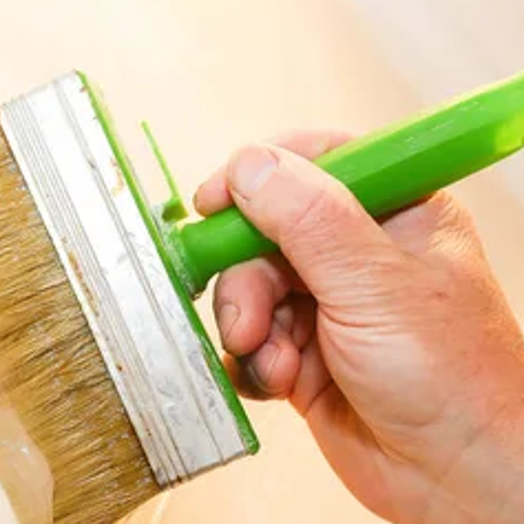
Prompt: Roughly how long would you say the metal ferrule is?
Response: Around 5.1 inches.

